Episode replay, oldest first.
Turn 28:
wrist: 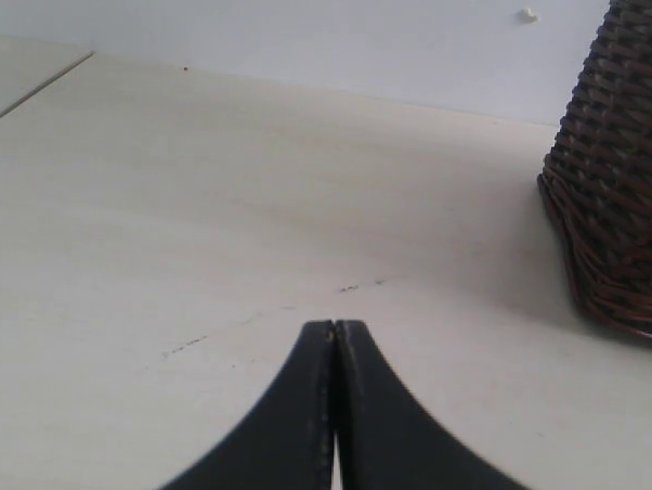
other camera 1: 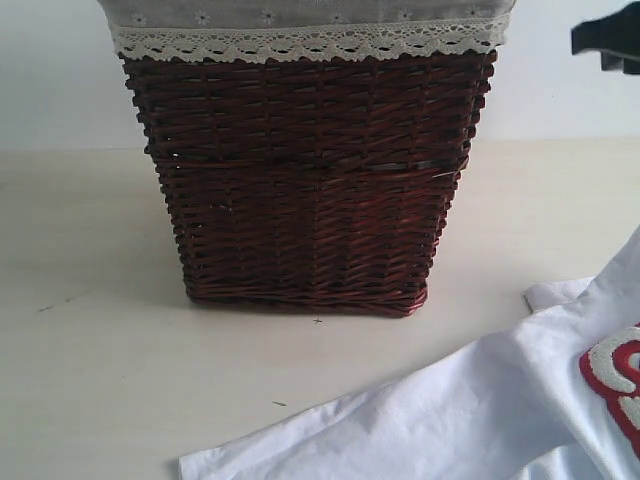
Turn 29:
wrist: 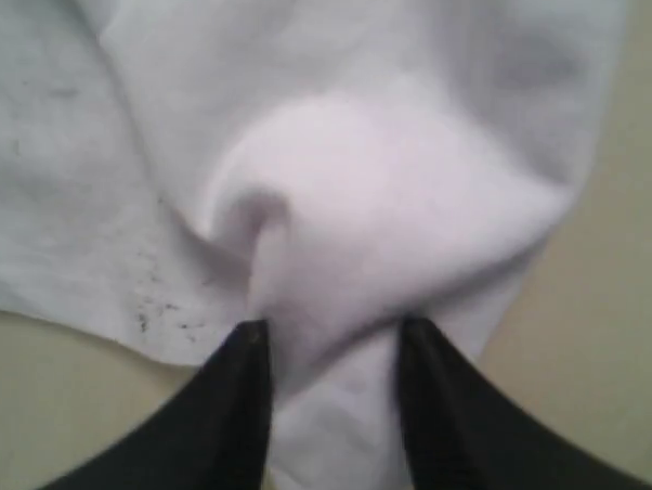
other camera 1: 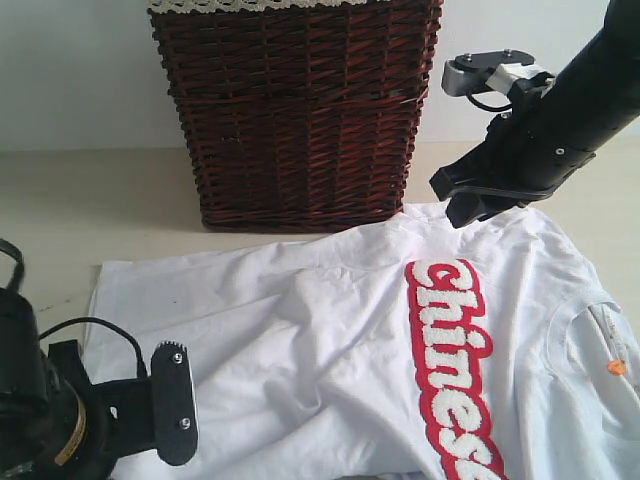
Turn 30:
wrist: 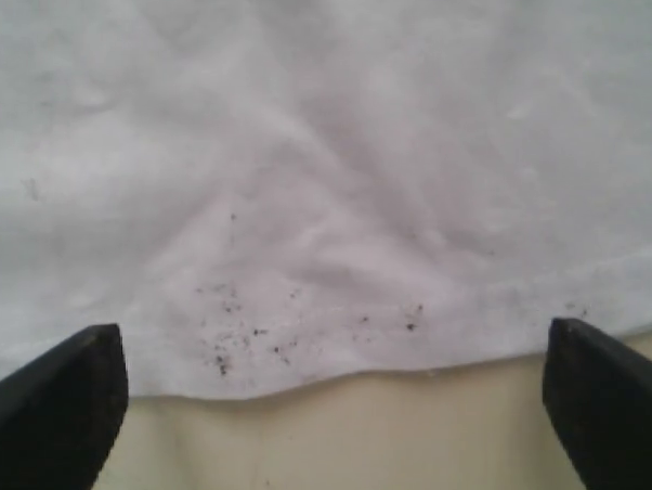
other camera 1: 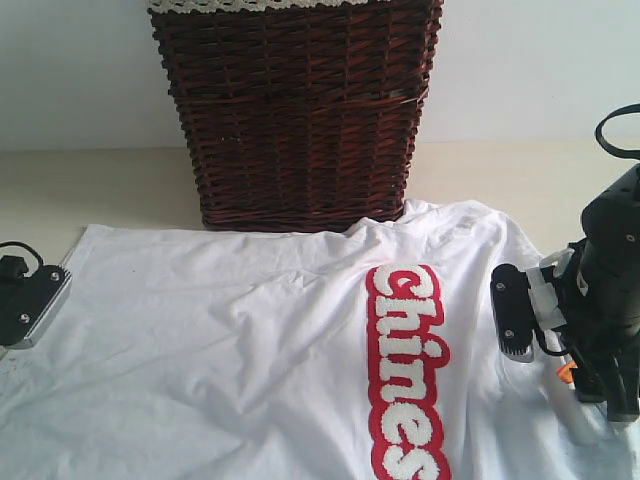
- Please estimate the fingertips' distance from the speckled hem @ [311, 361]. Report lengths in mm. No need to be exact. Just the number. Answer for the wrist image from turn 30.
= 18
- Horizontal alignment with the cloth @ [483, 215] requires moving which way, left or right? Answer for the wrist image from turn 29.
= right
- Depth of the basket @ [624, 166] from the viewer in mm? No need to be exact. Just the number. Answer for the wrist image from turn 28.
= 353
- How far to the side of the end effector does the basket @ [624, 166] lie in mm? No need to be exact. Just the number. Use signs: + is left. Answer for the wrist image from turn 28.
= -191
